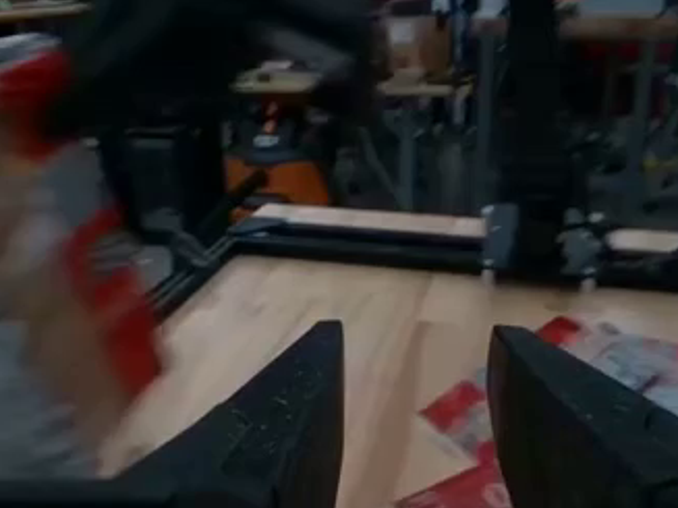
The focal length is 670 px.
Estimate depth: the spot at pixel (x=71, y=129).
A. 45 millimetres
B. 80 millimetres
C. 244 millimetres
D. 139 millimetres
C
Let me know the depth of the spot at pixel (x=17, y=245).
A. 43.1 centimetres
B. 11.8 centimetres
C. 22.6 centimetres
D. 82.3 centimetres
C
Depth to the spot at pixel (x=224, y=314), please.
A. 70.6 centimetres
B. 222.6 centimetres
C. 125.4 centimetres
A
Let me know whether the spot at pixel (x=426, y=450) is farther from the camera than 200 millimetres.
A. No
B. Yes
B
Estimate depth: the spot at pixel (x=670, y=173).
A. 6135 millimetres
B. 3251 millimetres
B
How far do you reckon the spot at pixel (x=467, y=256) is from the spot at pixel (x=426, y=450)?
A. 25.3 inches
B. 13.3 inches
B
